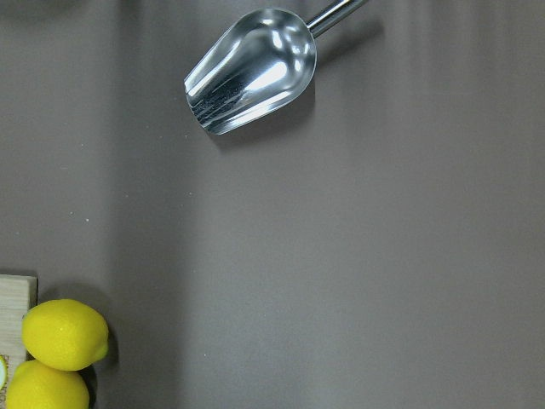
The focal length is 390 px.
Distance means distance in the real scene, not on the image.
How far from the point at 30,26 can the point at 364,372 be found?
1.747ft

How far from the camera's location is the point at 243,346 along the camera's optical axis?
43.9 cm

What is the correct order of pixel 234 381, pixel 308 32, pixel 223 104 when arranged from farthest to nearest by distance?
1. pixel 234 381
2. pixel 223 104
3. pixel 308 32

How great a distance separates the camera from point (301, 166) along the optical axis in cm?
43.4

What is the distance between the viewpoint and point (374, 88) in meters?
0.432

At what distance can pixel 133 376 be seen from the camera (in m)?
0.440

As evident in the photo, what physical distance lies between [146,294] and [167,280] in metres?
0.027

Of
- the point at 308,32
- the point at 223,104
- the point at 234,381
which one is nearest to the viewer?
the point at 308,32

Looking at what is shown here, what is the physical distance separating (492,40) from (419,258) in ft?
0.829

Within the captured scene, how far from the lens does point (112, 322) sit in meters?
0.438

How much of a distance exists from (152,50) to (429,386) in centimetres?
48.3

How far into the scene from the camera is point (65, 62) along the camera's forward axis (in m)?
0.433

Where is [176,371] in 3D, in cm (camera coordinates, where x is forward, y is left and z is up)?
(43.9, 10.8, -18.7)

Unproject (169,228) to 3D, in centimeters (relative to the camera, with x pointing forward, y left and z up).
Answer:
(43.6, 11.6, -2.8)

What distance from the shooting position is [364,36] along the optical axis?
43.1cm

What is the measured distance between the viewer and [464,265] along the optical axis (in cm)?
43.6

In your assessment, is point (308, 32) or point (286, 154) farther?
point (286, 154)

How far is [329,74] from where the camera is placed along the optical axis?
1.418 feet

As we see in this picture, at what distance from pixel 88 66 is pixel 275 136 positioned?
0.220 m

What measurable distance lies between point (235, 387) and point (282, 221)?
0.630 ft

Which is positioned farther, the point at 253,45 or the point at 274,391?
the point at 274,391

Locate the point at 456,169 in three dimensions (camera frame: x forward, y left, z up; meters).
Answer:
(0.434, -0.201, 0.037)
